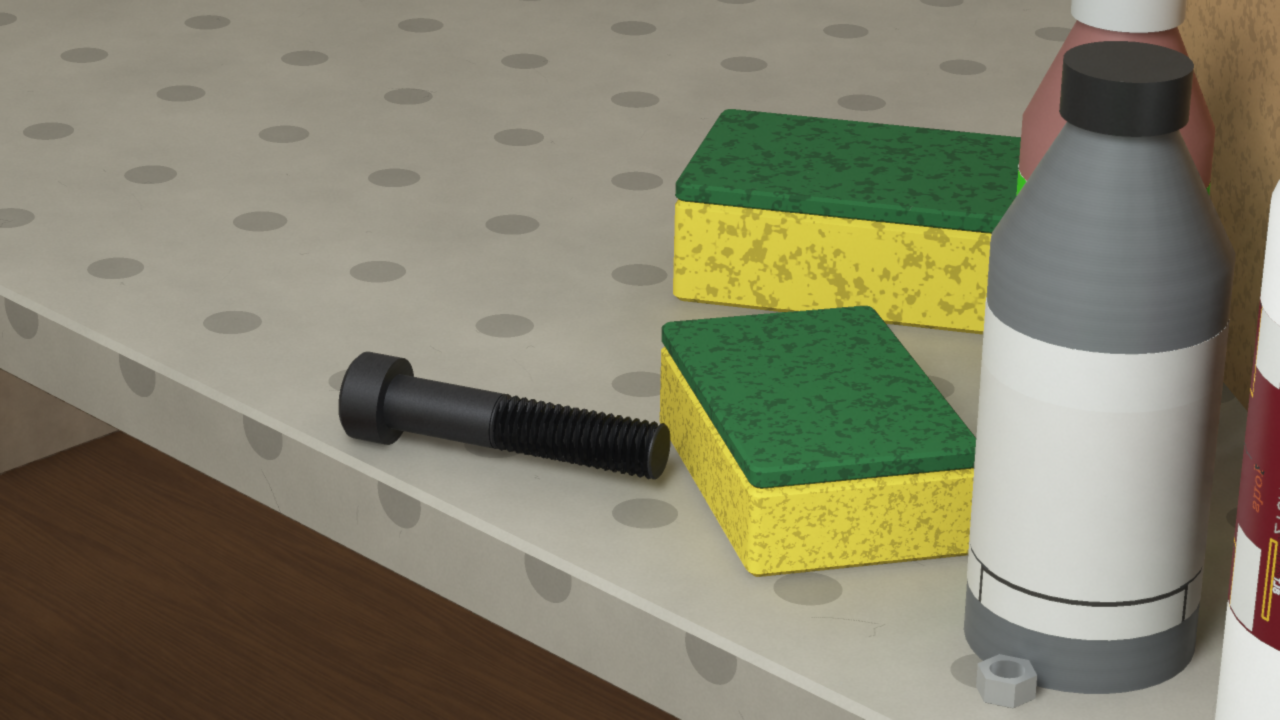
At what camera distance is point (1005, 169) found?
3.192ft

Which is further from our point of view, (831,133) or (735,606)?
(831,133)

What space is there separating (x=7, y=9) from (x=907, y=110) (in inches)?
14.20

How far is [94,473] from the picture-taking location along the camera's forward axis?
2.96 m

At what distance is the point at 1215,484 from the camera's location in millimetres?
863

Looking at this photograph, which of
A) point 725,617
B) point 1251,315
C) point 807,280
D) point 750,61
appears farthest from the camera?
point 750,61

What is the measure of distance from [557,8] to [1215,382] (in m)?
0.55

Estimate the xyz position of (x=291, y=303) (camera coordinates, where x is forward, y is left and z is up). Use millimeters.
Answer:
(967, 108, 18)

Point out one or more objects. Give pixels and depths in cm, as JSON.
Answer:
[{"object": "bolt", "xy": [493, 420], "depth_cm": 85.6}, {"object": "nut", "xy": [1006, 681], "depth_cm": 74.9}]

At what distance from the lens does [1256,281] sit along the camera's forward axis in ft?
2.93

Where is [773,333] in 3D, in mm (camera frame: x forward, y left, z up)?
(873, -37, 7)

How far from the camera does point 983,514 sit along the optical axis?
76.0 cm

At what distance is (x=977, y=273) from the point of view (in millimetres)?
945

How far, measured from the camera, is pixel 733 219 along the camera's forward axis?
3.139ft

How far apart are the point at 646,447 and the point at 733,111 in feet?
0.68

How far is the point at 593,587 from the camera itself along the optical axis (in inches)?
31.81

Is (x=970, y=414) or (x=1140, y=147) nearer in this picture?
(x=1140, y=147)

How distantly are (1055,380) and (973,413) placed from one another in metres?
0.17
